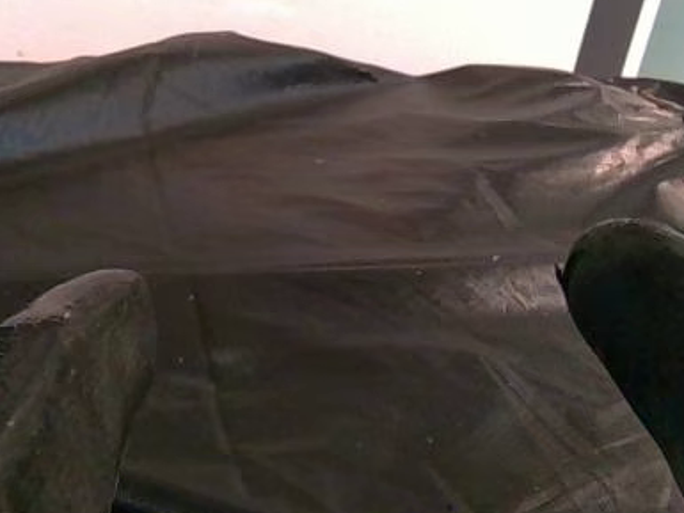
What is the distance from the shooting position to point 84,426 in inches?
2.97

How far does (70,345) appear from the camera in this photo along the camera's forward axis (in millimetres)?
74

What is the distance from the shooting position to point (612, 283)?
9.6 centimetres

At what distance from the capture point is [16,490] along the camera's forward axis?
63mm

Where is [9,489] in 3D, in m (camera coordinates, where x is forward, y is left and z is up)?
(0.062, 0.028, -0.020)

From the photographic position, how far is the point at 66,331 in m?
0.07

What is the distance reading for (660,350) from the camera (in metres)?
0.09

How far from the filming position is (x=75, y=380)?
7.4 centimetres

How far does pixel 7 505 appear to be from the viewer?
6.1 cm

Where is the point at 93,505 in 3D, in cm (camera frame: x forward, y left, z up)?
(7.8, 2.6, -2.6)

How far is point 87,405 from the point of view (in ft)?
0.25
